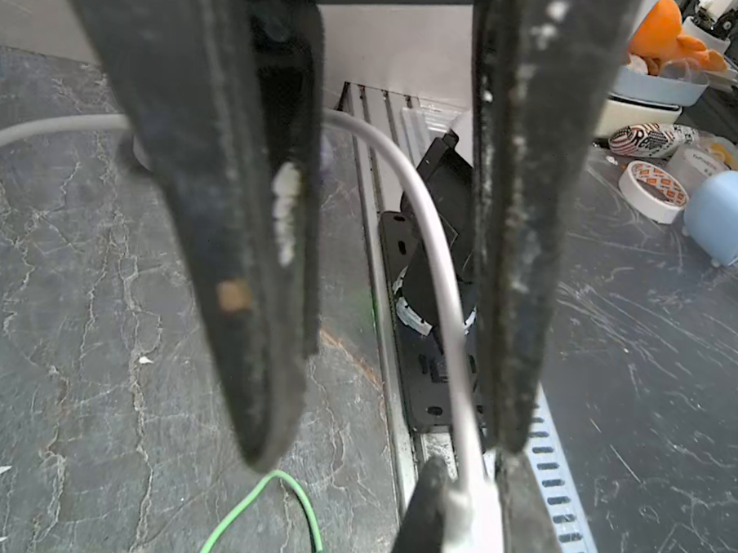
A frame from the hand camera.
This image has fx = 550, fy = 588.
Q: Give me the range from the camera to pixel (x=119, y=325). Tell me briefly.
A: Measured from the camera, pixel (x=119, y=325) is 39.8 centimetres away.
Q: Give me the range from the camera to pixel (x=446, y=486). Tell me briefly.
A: Measured from the camera, pixel (x=446, y=486) is 8.6 centimetres away.
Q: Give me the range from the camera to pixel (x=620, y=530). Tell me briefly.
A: Measured from the camera, pixel (x=620, y=530) is 38.0 centimetres away.
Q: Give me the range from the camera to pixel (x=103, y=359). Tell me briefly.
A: Measured from the camera, pixel (x=103, y=359) is 38.3 centimetres away.
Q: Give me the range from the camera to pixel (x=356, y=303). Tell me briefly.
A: Measured from the camera, pixel (x=356, y=303) is 45.6 centimetres away.
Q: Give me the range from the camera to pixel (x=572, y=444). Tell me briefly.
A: Measured from the camera, pixel (x=572, y=444) is 41.5 centimetres away.
